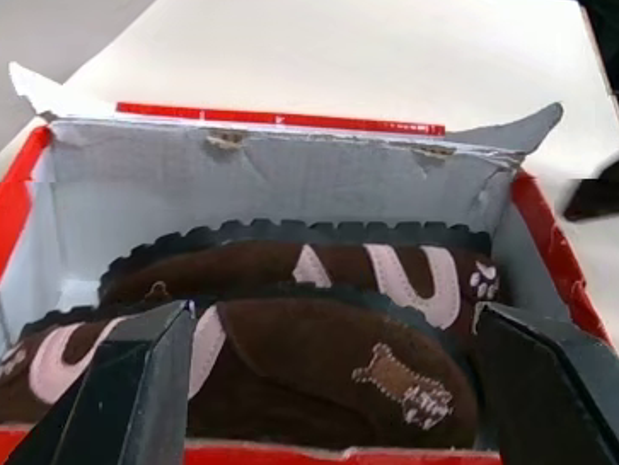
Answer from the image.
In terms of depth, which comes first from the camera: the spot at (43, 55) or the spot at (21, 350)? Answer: spot at (21, 350)
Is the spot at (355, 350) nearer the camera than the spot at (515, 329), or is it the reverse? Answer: spot at (515, 329)
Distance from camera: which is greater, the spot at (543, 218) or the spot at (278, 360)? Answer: spot at (543, 218)
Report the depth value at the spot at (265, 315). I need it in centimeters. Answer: 20.7
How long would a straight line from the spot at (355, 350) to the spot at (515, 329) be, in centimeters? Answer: 11.6
